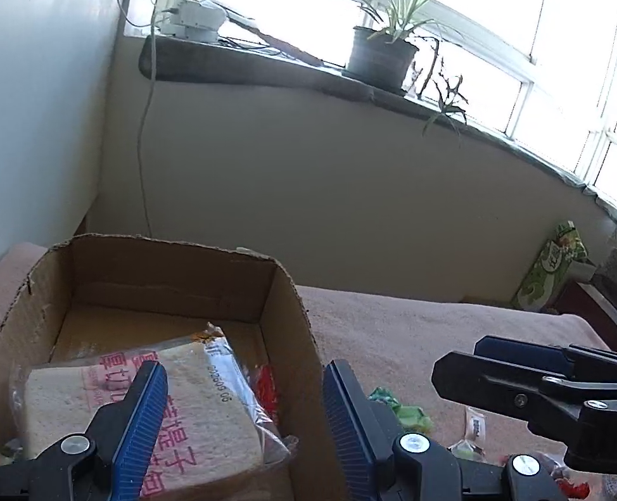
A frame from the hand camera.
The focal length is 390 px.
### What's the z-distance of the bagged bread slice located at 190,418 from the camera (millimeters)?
149 millimeters

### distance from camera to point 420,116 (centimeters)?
74.7 centimeters

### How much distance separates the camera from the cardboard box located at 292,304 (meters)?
0.257 meters

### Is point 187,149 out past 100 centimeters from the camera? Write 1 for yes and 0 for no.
0

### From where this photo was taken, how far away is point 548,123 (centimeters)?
169.8 centimeters

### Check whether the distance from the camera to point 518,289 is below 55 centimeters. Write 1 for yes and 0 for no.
0

